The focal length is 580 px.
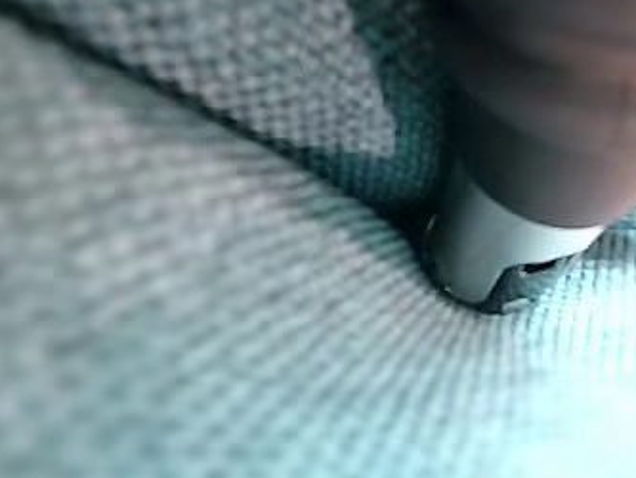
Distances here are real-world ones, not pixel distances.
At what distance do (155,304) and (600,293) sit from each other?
0.059 metres

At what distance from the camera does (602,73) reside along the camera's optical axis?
5.9cm

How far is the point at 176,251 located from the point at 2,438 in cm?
2.4

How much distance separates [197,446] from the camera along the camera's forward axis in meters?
0.069

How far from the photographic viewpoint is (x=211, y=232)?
0.076 m

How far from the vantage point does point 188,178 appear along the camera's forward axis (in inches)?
2.97

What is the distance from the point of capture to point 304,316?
0.081 metres

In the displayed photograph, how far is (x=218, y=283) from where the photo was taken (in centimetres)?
7.6

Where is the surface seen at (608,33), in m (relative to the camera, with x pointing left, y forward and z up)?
(-0.031, 0.056, 0.022)

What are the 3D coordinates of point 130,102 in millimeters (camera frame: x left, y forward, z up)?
(22, 74, 17)

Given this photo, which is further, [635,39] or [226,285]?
[226,285]

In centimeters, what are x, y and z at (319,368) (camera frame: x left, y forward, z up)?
(-0.1, 8.0, -1.7)

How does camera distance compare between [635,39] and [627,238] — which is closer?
[635,39]

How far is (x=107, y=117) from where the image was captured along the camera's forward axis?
0.071 metres

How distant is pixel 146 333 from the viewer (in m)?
0.070

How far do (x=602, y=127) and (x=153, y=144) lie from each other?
0.053 metres

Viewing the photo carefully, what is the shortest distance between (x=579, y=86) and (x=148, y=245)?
53 mm

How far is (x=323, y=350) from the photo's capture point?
81 millimetres

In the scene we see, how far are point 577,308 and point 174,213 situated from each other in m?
0.055
